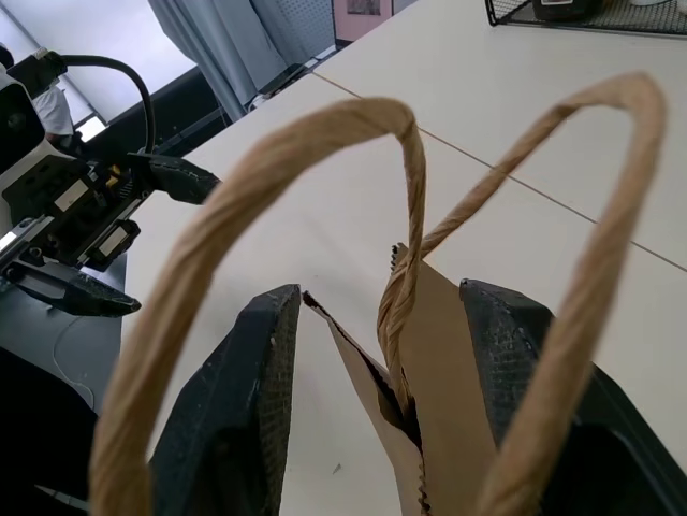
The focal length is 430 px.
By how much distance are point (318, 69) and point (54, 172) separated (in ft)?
1.880

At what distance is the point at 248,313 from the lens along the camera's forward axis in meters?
0.078

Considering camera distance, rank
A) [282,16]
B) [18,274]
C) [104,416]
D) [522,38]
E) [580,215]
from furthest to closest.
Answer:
1. [282,16]
2. [522,38]
3. [580,215]
4. [18,274]
5. [104,416]

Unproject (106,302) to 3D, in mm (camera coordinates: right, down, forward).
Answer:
(-104, 20, 189)

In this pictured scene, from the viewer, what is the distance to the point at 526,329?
0.071 metres

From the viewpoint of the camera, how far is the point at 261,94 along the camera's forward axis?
1.160m

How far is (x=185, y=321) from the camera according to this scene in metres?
0.069

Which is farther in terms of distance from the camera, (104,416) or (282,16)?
(282,16)

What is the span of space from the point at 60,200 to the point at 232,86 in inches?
46.80

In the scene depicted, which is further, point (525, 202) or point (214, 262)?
point (525, 202)

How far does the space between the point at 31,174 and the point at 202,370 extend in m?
0.211

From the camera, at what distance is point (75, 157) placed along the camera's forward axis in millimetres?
232

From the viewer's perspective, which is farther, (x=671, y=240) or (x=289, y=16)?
(x=289, y=16)

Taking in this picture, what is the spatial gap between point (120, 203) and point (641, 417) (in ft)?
0.850

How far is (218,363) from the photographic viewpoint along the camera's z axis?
0.069 metres

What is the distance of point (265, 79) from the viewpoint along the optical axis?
1263 millimetres

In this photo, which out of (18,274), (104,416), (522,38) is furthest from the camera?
(522,38)

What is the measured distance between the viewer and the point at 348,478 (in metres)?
0.227

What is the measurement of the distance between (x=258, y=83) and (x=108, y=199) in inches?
44.52

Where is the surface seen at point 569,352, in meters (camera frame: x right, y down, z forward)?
(0.038, 0.015, 0.068)

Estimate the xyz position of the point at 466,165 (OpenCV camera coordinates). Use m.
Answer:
(0.114, -0.082, 0.372)

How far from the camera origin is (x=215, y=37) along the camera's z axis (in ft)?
3.793
